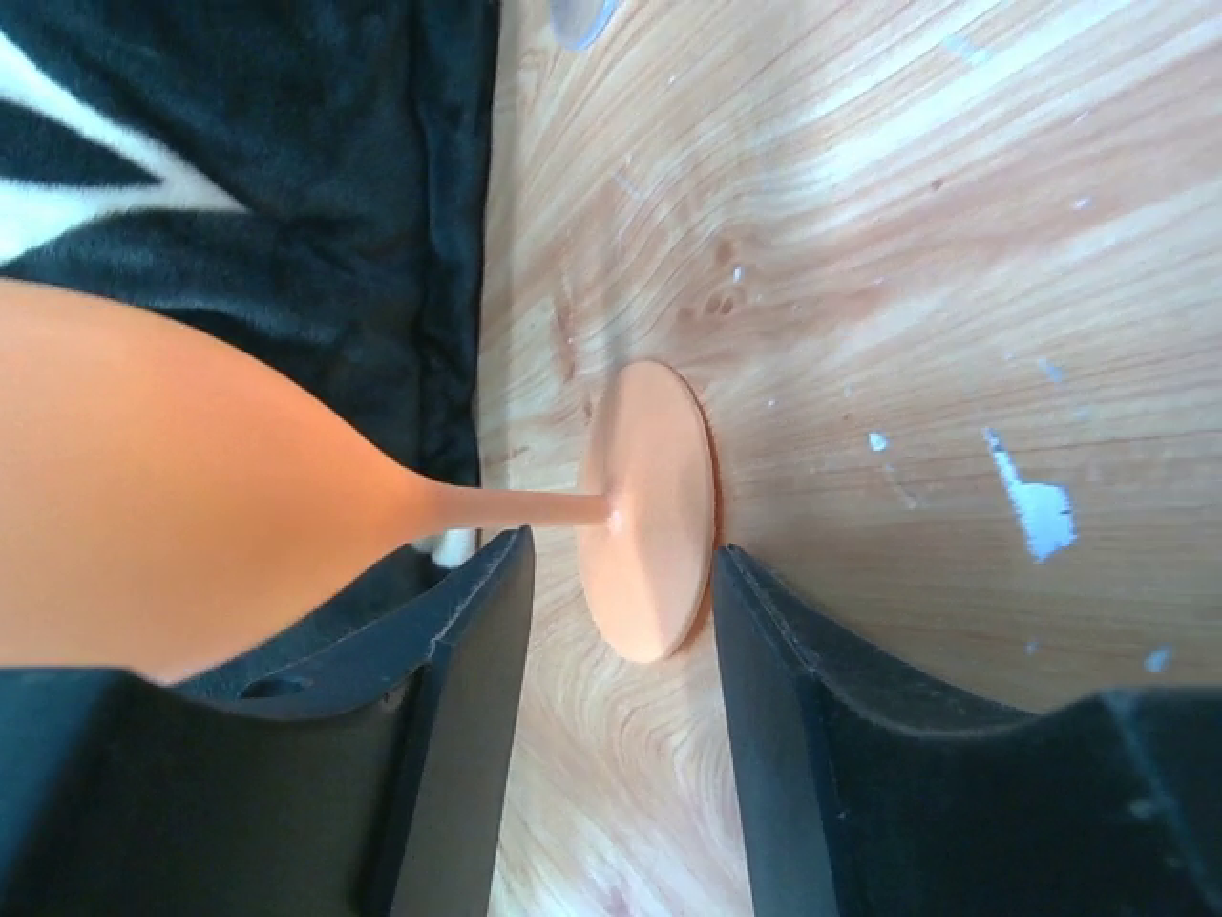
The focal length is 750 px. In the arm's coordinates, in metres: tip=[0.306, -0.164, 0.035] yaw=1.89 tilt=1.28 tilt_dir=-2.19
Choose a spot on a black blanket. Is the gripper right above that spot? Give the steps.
Black blanket: at (256, 170)
Where the gripper would land: (619, 558)
Error right in the picture ≈ -0.154 m
Error up in the picture ≈ 0.118 m
Picture right, in the arm's axes = (cos(yaw), sin(yaw)) = (cos(1.89), sin(1.89)) = (-0.314, 0.949)
Picture up, in the arm's axes = (-sin(yaw), cos(yaw)) = (-0.949, -0.314)
Move = error right · picture right + error up · picture up = -0.154 · (-0.314, 0.949) + 0.118 · (-0.949, -0.314) = (-0.064, -0.183) m
New position = tip + move = (0.306, -0.164) + (-0.064, -0.183) = (0.242, -0.347) m
Distance to move = √((-0.064)² + (-0.183)²) = 0.194 m
Lined up (within 0.02 m)? 0.194 ≥ 0.02, so no
